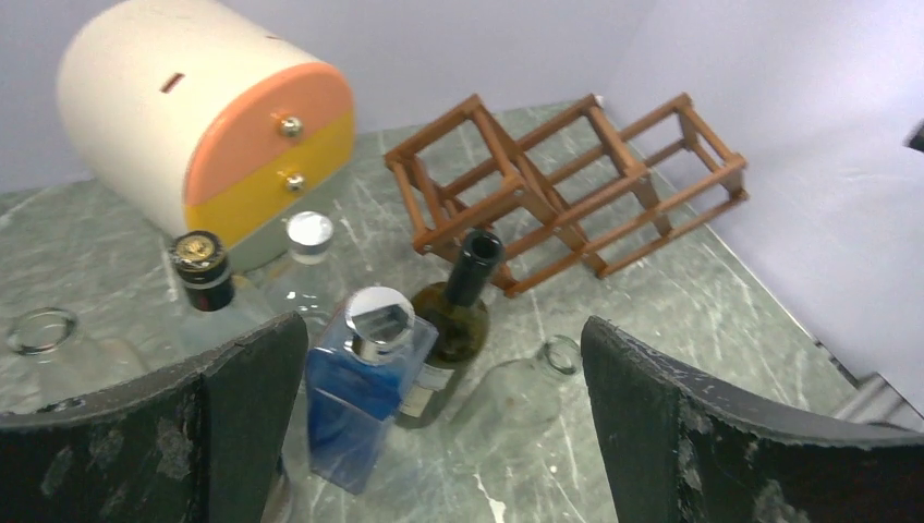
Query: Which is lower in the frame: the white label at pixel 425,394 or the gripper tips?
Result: the white label at pixel 425,394
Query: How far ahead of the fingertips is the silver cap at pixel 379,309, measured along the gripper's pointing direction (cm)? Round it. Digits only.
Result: 5
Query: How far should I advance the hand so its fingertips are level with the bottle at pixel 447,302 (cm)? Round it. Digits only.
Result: 12
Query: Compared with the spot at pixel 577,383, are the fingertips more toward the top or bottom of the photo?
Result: top
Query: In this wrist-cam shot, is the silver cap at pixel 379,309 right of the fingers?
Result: no
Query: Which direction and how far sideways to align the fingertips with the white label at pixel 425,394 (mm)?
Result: left: 26
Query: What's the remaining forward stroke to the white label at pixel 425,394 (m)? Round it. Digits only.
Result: 0.09
